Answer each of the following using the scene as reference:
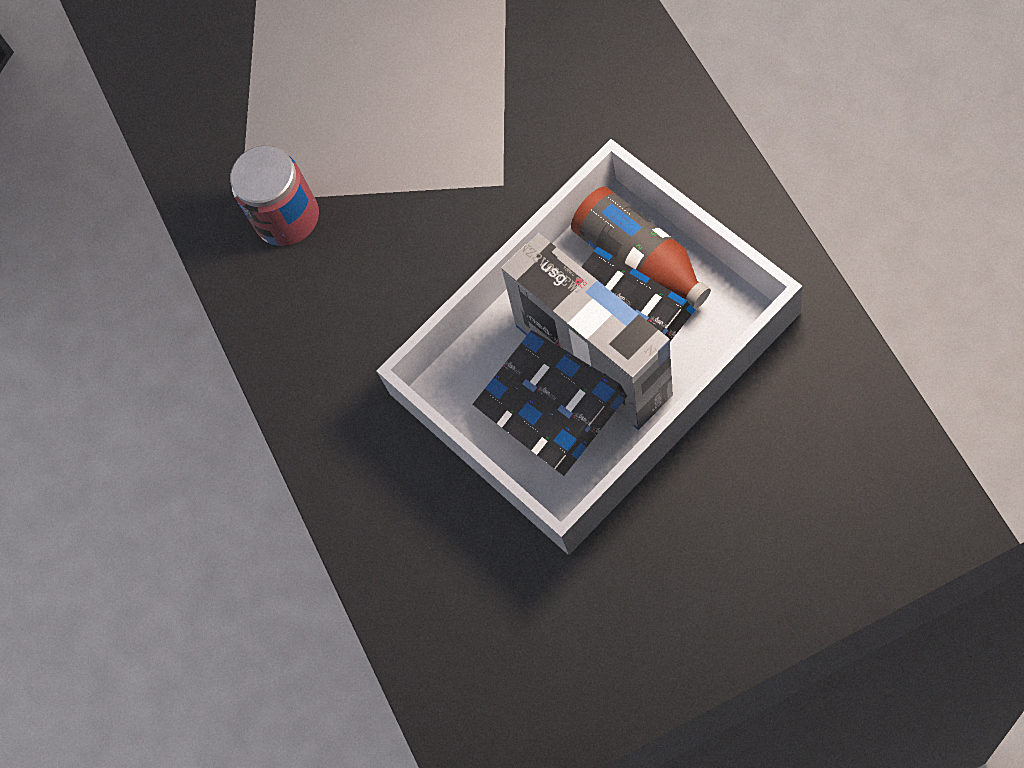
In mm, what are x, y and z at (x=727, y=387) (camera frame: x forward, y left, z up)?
(1955, -251, -4)

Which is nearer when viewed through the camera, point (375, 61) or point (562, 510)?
point (562, 510)

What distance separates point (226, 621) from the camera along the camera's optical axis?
9.585ft

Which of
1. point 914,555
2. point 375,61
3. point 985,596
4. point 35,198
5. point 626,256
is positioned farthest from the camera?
point 35,198

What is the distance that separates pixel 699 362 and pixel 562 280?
216 millimetres

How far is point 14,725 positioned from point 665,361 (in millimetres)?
1594

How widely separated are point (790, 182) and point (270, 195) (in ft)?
4.405

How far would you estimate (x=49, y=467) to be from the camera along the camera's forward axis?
308.0 centimetres

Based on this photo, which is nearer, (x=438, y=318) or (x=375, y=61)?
(x=438, y=318)

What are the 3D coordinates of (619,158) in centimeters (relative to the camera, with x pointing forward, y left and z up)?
(201.3, -12.9, 27.1)

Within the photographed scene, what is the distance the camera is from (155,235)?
3231 millimetres

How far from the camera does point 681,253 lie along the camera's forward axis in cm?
196.8

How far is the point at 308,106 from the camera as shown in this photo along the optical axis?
2.189 metres

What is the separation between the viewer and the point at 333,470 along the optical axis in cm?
199.5

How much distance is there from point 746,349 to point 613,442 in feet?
0.619

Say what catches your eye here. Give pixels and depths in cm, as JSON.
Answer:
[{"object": "bottle", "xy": [637, 244], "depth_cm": 197.0}, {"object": "box", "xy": [590, 325], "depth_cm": 184.2}]

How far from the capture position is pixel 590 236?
2003 millimetres

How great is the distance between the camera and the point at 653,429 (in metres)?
1.876
